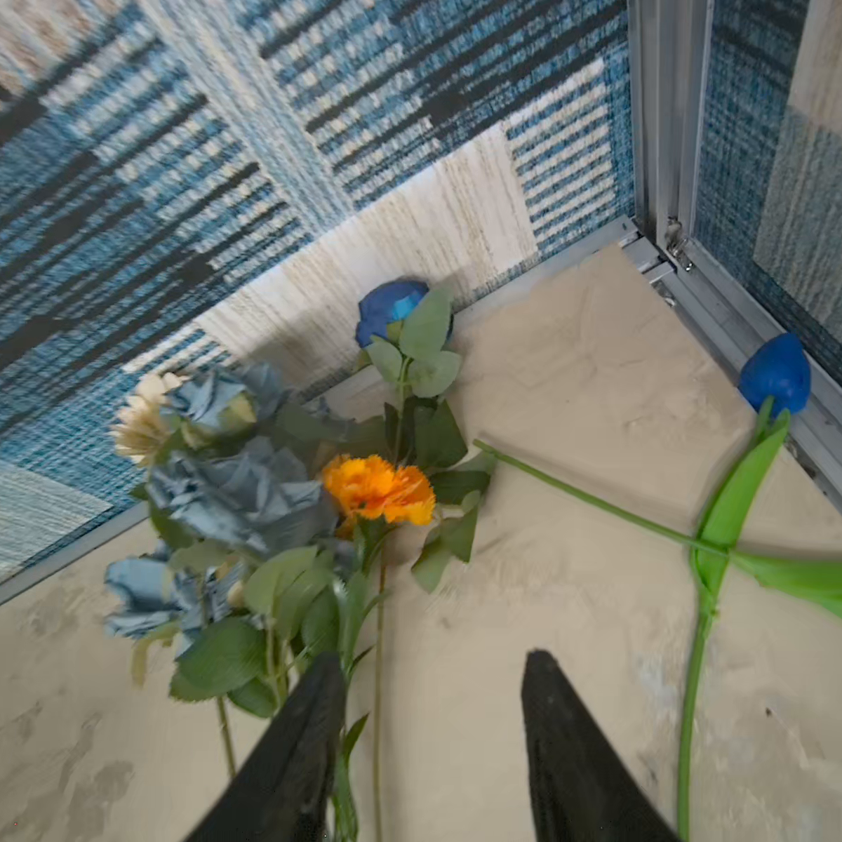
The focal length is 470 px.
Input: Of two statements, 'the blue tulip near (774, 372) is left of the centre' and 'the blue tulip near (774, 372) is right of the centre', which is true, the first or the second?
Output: the second
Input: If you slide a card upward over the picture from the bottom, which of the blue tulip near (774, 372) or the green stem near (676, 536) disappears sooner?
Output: the green stem
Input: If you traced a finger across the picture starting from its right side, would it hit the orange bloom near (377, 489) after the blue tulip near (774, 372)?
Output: yes
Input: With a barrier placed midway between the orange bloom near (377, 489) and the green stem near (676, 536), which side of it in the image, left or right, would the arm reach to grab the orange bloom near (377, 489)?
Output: left
